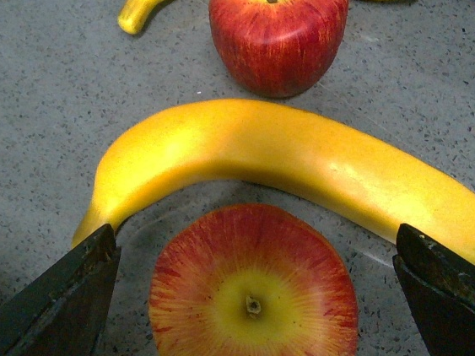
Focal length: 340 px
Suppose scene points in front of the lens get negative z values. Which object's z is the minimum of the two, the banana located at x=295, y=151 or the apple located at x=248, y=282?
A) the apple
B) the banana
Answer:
B
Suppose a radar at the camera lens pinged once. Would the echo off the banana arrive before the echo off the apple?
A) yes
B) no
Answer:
B
